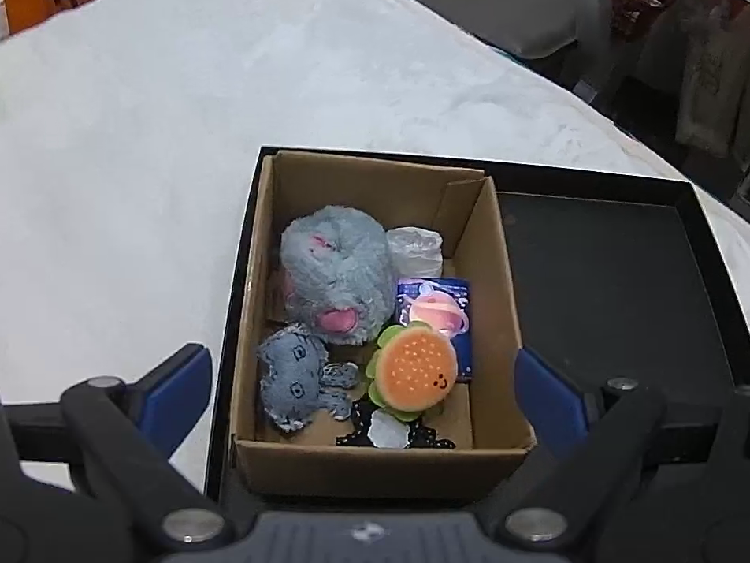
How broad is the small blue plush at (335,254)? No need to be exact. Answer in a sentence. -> The width across the small blue plush at (335,254) works out to 71 mm.
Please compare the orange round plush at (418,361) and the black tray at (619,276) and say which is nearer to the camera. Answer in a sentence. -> Looking at the orange round plush at (418,361) and the black tray at (619,276), what sits nearer the lens is the orange round plush.
